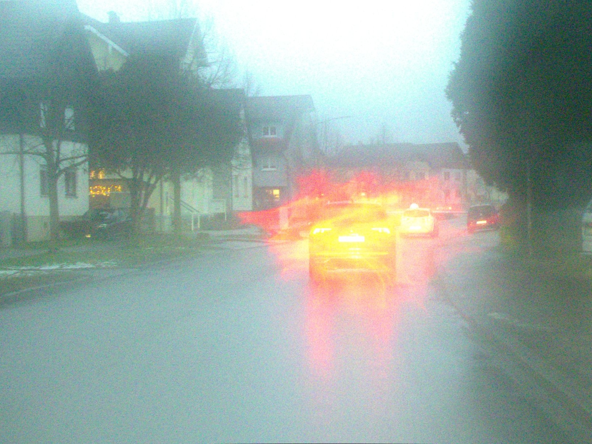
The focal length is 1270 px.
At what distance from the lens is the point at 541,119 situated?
2177cm

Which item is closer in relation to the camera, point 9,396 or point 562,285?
point 9,396

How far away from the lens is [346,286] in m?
25.2

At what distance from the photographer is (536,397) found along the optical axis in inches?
380

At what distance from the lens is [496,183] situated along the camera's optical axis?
39088 mm

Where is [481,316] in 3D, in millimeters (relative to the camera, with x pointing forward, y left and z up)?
(16249, -2384, -1200)

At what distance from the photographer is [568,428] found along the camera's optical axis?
8.39 m

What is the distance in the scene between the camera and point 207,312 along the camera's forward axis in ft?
58.5

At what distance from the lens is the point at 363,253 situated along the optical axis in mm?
25142

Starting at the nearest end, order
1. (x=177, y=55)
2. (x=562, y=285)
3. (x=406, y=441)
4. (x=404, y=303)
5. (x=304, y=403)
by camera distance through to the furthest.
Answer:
(x=406, y=441), (x=304, y=403), (x=562, y=285), (x=404, y=303), (x=177, y=55)

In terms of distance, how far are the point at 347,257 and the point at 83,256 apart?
11.2 meters

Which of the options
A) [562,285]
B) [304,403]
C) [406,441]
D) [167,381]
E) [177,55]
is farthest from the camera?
[177,55]

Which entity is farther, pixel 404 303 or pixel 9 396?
pixel 404 303

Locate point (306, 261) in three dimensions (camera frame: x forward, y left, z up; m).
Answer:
(25.13, -0.21, -0.77)

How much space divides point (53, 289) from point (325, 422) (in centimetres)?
1633

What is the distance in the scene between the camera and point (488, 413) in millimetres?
8918

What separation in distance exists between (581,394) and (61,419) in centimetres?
372

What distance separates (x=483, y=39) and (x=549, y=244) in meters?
6.42

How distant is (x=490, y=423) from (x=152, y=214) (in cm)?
5610

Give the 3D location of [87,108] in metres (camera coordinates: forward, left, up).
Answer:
(38.00, 6.24, 3.35)

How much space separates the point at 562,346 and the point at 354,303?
1293cm

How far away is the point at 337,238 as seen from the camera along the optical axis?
25.2 m

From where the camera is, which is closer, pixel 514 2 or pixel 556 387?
pixel 556 387
